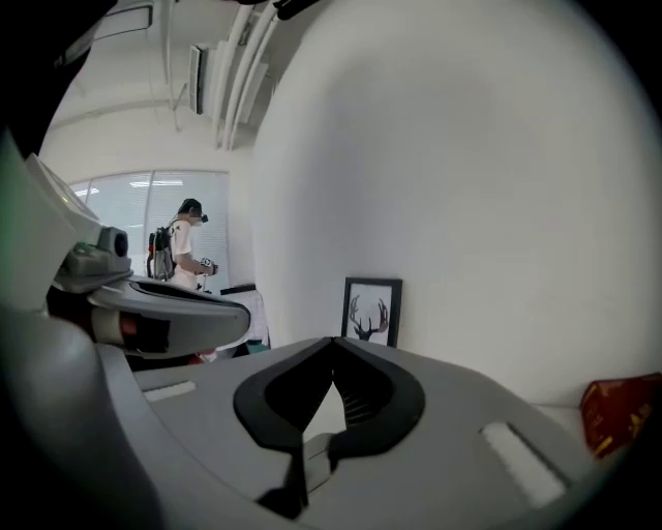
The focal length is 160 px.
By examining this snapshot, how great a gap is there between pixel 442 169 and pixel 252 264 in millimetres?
2069

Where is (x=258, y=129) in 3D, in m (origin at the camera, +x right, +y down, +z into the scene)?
(-1.082, -1.916, 1.751)

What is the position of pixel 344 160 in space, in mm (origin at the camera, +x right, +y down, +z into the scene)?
(34, -272, 381)

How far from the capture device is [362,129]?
1.041 ft

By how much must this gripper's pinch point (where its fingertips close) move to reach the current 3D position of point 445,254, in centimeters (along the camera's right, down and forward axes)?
(18.7, -6.4, 11.1)

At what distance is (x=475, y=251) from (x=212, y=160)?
8.961 ft

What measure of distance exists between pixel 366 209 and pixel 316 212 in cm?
23.0

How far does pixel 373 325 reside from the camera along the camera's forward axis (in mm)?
311

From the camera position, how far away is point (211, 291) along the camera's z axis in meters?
1.673

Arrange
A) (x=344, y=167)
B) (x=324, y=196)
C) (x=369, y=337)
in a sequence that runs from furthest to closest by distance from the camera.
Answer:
(x=324, y=196), (x=344, y=167), (x=369, y=337)

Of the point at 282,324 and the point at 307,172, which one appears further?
the point at 282,324

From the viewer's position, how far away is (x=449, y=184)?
0.650 ft

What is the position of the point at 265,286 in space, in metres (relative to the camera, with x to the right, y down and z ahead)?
(-0.592, 0.220, 1.309)

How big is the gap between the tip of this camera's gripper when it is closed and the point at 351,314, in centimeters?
27.8

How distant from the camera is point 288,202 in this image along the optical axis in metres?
0.735

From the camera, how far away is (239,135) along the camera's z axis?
5.793ft

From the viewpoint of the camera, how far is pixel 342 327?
38.5 cm

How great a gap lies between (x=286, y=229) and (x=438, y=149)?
71.4cm

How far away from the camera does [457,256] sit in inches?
7.94

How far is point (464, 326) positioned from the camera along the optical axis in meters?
0.191

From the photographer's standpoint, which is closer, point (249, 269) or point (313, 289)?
point (313, 289)

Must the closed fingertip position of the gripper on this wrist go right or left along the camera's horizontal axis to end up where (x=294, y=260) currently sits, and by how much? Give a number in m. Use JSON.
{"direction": "left", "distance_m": 0.169}

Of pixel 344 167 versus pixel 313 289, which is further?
pixel 313 289

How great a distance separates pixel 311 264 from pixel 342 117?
0.493 meters

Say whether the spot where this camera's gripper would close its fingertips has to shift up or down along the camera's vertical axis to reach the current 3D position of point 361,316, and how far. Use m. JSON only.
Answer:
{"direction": "down", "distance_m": 0.072}

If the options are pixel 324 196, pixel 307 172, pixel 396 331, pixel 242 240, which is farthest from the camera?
pixel 242 240

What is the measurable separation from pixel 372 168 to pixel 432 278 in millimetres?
262
